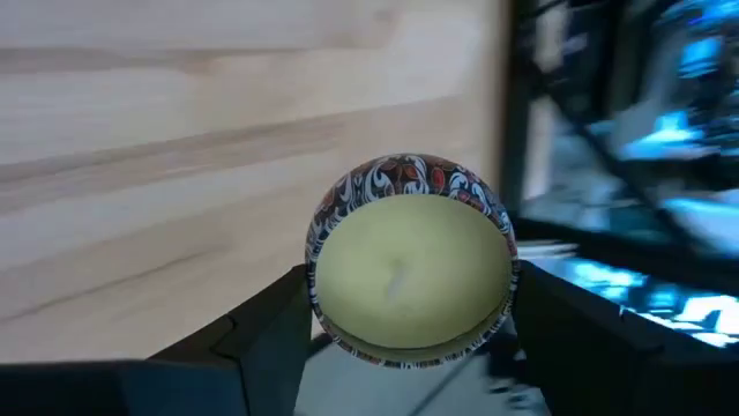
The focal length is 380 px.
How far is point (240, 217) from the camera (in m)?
0.253
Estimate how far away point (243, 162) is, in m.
0.246
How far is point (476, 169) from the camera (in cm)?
48.4
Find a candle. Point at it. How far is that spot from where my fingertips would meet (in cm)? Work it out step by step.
Where the fingertips would meet: pixel (407, 277), depth: about 11.0 cm
Candle: pixel (411, 273), depth: about 10.6 cm
Ahead = object depth - fingertip depth = 10.6 - 11.0 = -0.4 cm
Right of the fingertips: about 0.1 cm
Down from the fingertips: about -0.2 cm
Total distance = sqrt(ahead^2 + right^2 + down^2) = sqrt((-0.4)^2 + 0.1^2 + (-0.2)^2) = 0.5 cm
